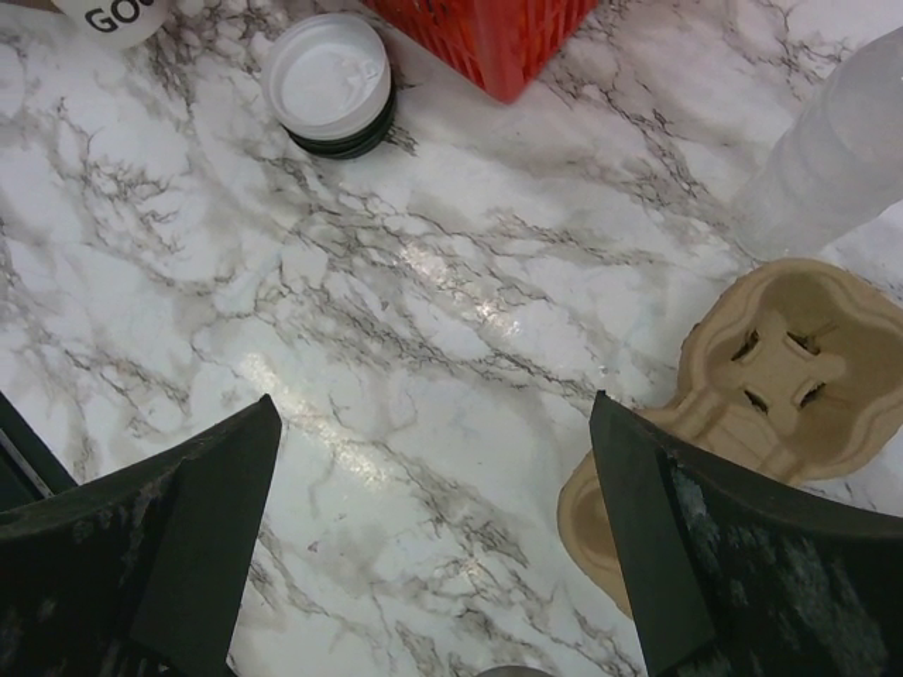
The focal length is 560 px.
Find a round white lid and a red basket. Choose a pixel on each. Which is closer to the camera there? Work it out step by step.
Round white lid: at (328, 74), depth ≈ 40.1 cm
Red basket: at (500, 43), depth ≈ 32.2 cm
Compare the depths: 32.2 < 40.1
Answer: red basket
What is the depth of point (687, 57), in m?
0.394
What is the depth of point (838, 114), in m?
0.232
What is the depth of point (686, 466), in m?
0.095
